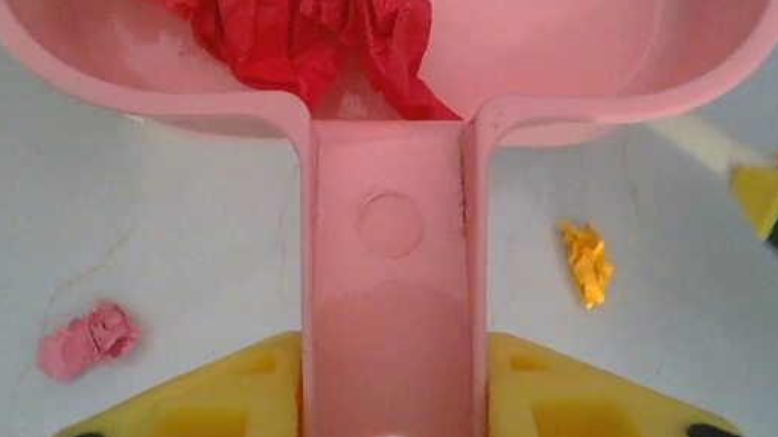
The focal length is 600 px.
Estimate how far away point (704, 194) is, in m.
0.46
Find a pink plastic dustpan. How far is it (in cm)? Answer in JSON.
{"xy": [573, 40], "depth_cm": 12.4}
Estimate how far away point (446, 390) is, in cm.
7.6
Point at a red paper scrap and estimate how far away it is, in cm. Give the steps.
Pixel: (92, 340)
Opposite edges: (71, 321), (97, 362)
Span in pixels = sqrt((97 - 71)^2 + (362 - 321)^2) = 49 px
Actual span ≈ 3.1 cm
Distance = focal length * actual span / span in pixels = 600 * 3.1 / 49 = 38.0 cm
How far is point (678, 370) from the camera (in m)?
0.41
